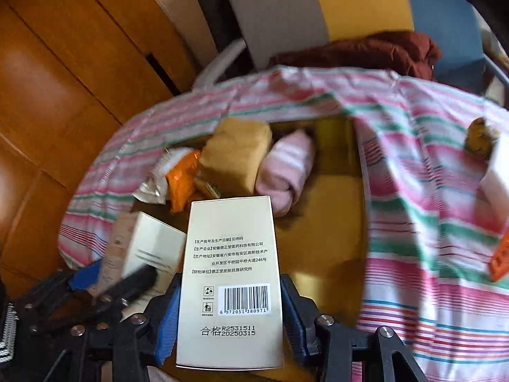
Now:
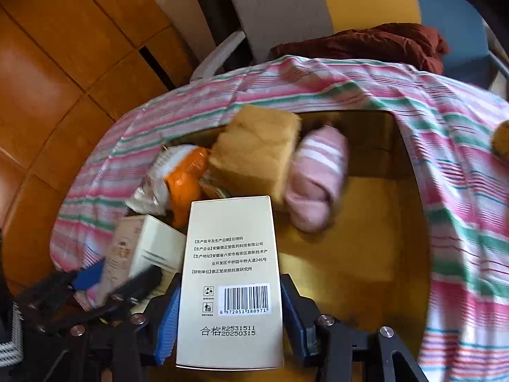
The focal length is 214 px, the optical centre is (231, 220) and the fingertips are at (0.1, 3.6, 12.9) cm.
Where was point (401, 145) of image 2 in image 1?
[357, 147]
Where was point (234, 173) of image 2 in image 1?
[216, 170]
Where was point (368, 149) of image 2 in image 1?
[334, 150]
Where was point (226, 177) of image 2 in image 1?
[212, 173]
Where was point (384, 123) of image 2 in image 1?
[345, 128]
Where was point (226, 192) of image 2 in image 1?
[214, 186]
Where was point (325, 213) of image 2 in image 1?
[287, 201]
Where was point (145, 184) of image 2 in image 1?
[149, 180]
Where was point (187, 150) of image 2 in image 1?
[184, 152]
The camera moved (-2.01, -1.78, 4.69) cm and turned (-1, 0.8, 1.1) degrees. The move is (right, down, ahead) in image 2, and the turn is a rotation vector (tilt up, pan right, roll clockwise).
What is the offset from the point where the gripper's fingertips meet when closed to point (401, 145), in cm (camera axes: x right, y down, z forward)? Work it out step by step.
Same point in image 1: (357, 147)
Lens distortion: too large to triangulate
Depth ≈ 12.3 cm
Right of the camera ≈ 13.7 cm
Down from the camera ≈ -6.0 cm
Offset = (right, down, depth) − fingertips = (13.7, -6.0, 12.3) − (0.1, 3.6, 12.9) = (13.6, -9.6, -0.6) cm
Between the fingers? no
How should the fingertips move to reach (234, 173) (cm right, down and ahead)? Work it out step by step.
Same point in image 1: (216, 170)
Lens distortion: small
Corrected for the turn = (216, 170) rotated by (1, -0.8, -1.1) degrees = (212, 166)
Parallax in x = 212 − 234 = -22 px
Pixels from centre = 212 − 231 = -19 px
Depth = (focal length × move right − pixels from centre × move ahead) / parallax = (214 × (-2.01) − (-19) × 4.69) / (-22) = (-430.14 − (-89.11)) / (-22) = -341.03 / (-22) = 15.5 cm
Right of the camera = (x − centre x) × depth / focal length = (234 − 231) × 15.5 / 214 = 0.2 cm
Down from the camera = (y − centre y) × depth / focal length = (173 − 220) × 15.5 / 214 = -3.4 cm
Offset = (right, down, depth) − fingertips = (0.2, -3.4, 15.5) − (0.1, 3.6, 12.9) = (0.1, -7.0, 2.6) cm
Between the fingers? no
